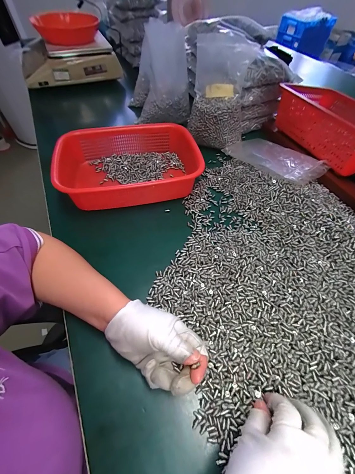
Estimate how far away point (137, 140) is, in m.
0.424
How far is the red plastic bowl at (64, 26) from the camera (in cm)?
68.7
